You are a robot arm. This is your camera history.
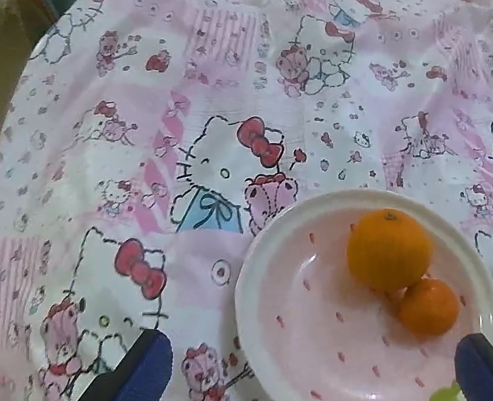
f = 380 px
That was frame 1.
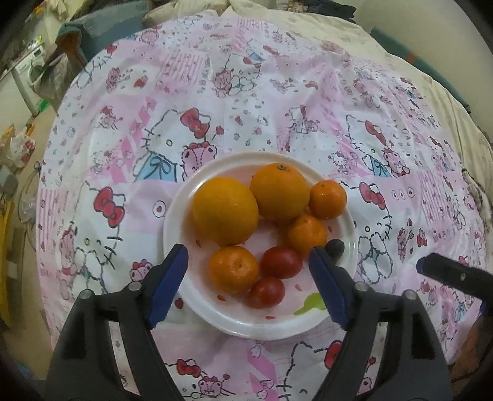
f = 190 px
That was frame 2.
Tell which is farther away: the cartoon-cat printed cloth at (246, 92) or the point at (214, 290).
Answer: the cartoon-cat printed cloth at (246, 92)
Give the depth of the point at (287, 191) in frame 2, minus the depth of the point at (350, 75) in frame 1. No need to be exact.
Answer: -22 centimeters
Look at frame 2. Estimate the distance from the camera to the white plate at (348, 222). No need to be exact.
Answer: around 19 centimeters
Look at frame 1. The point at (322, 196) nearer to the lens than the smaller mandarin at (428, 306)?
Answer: no
